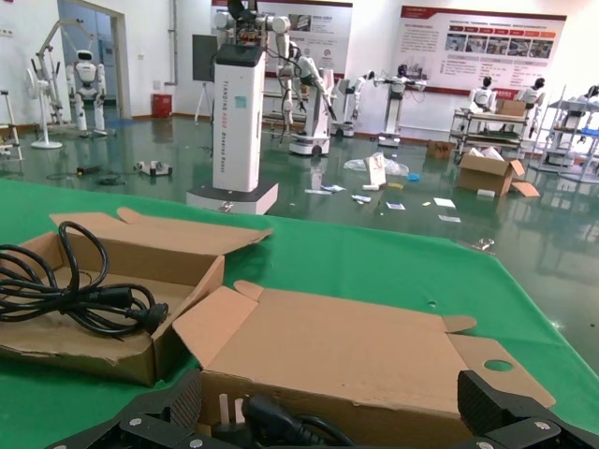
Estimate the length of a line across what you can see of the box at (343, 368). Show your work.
Real span ≈ 32.7 cm
Edges: (189, 348), (549, 395)
Apparent span = √((549 - 189)² + (395 - 348)²) = 363 px
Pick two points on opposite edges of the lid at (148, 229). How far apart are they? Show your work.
Real span ≈ 30.6 cm
Edges: (51, 215), (251, 244)
Apparent span = √((251 - 51)² + (244 - 215)²) = 202 px
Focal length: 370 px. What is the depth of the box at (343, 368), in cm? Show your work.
Depth = focal length × real span / apparent span = 370 × 32.7 / 363 = 33.3 cm
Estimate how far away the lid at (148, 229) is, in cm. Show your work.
Depth = focal length × real span / apparent span = 370 × 30.6 / 202 = 56.0 cm
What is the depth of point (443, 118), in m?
6.505
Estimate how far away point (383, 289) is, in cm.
54.5
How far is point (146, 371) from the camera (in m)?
0.322
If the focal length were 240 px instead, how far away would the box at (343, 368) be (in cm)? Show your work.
Depth = focal length × real span / apparent span = 240 × 32.7 / 363 = 21.6 cm
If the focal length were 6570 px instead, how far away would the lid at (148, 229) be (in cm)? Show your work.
Depth = focal length × real span / apparent span = 6570 × 30.6 / 202 = 995.3 cm
